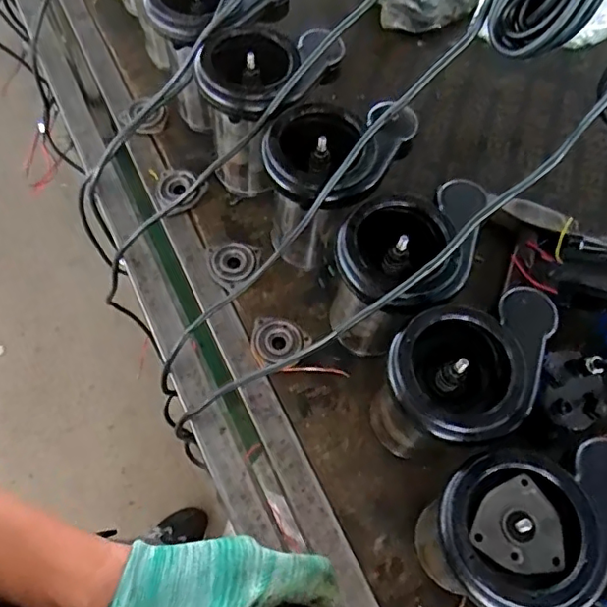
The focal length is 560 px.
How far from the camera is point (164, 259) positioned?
136.4 centimetres

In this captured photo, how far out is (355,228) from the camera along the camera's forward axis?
528 millimetres

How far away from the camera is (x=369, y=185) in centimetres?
55.9

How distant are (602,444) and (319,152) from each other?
1.216 ft

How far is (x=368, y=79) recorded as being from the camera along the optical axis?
0.914 meters

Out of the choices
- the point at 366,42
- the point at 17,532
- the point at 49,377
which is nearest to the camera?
the point at 17,532

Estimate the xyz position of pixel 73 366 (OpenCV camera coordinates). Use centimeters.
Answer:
(-59.7, 16.4, 144.2)

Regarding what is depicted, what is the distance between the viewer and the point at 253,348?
64.6cm

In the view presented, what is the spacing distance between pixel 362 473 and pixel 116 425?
984 millimetres

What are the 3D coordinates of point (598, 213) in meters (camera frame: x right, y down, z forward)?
(0.410, -0.125, 0.773)

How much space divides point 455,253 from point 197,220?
0.357 metres

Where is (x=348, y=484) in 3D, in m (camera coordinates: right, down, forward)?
(0.048, 0.193, 0.592)

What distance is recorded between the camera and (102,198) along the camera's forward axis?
723 mm

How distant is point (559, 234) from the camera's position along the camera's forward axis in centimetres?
71.4

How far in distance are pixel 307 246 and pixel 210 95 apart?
0.202m

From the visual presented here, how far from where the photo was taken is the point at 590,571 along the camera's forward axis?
1.302 ft

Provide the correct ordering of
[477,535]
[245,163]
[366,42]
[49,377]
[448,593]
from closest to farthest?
[477,535], [448,593], [245,163], [366,42], [49,377]

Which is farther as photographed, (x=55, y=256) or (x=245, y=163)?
(x=55, y=256)

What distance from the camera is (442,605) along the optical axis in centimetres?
54.3

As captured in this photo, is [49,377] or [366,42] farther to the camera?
[49,377]

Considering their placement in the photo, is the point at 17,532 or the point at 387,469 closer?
the point at 17,532

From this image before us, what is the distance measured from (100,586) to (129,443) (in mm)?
1165

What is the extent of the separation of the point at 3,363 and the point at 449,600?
1313 mm
